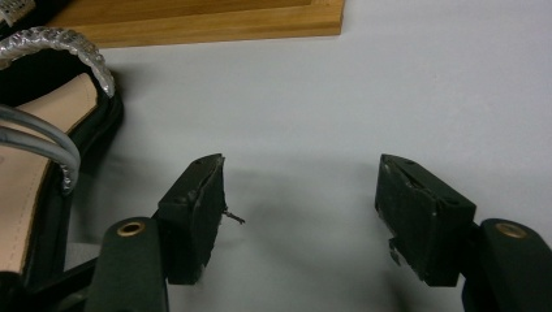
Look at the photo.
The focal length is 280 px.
Say whether point <175, 38> is located less than 10 in from the camera that shot this. Return a boolean.
True
What is the depth value of point <369, 209> in inches? Tell me briefly.
Looks like 4.4 in.
Find the depth of point <406, 111>. (in inches) Answer in a sentence.
It's 5.2 in away.
Need the farther of point <448, 87> and point <430, 233> from the camera. Answer in a sentence.
Point <448, 87>, it's more distant.
Checking: how far is point <237, 174> from my camera right now in inches? Answer in a sentence.
I'd estimate 5.3 in.
Would you say point <34, 31> sits under 10 in away from the camera? Return a boolean.
True
Estimate the true distance between point <406, 111> and point <430, 233>. (in inches) Answer in a sentence.
The distance is about 3.2 in.
